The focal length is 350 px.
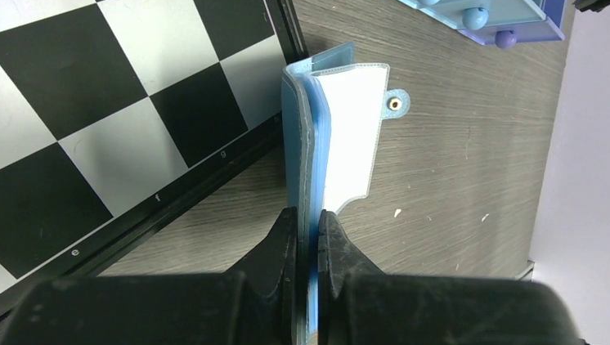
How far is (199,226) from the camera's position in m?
0.189

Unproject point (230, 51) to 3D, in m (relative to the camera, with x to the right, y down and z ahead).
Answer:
(-0.034, -0.055, 0.161)

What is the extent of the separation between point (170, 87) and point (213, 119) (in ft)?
0.076

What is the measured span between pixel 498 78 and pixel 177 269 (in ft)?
1.396

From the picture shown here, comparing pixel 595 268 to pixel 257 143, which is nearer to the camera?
pixel 257 143

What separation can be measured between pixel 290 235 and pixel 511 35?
32.4 cm

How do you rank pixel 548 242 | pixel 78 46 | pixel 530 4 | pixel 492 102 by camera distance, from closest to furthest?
pixel 78 46 → pixel 530 4 → pixel 492 102 → pixel 548 242

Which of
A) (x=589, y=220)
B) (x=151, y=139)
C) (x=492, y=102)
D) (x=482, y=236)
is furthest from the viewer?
(x=589, y=220)

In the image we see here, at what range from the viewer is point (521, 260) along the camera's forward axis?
0.660 m

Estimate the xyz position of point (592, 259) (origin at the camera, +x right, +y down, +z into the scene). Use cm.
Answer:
(54.0, 16.4, 64.4)

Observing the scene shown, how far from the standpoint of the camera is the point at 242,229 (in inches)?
8.19

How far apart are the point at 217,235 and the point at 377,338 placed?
0.572 feet

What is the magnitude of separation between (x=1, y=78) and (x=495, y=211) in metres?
0.553

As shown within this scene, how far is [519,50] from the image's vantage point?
0.464 meters

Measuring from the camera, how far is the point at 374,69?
18.5cm

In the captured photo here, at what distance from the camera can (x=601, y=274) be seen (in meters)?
0.637

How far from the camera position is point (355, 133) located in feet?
0.635

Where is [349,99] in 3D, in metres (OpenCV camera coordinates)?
(0.023, -0.037, 0.181)

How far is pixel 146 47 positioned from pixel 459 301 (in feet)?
0.466

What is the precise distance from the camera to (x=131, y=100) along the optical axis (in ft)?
0.446

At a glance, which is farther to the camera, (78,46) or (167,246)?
(167,246)

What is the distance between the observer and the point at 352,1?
0.237 metres

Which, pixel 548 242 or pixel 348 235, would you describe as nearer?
pixel 348 235
